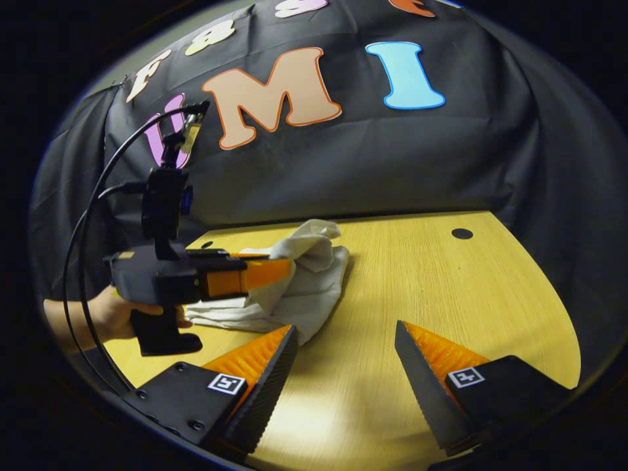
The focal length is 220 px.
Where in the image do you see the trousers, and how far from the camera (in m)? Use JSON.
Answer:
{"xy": [308, 288], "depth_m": 0.348}

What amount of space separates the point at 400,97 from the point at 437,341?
0.588 metres

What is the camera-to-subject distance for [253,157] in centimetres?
58.2

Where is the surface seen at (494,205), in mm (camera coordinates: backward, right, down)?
(-467, 555, -116)

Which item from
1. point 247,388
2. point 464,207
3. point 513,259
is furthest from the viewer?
point 464,207

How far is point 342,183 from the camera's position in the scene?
0.558m

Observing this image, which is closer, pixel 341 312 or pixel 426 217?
pixel 341 312

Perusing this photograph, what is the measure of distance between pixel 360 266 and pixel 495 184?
1.669ft

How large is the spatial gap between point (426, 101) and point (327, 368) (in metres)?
0.682

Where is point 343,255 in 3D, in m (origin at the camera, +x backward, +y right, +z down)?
(-0.414, 0.058, 0.045)

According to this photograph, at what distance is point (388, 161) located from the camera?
49.5 centimetres

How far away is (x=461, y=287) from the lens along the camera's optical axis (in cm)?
28.6

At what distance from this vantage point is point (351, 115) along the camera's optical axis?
0.462 meters

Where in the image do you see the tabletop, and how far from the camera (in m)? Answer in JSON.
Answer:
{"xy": [445, 294], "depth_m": 0.286}

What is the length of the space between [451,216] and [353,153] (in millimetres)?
350

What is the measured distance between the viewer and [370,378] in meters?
0.198

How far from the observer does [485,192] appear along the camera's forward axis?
45.7cm

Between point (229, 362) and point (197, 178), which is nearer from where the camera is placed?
point (229, 362)

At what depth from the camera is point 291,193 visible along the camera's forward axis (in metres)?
0.612
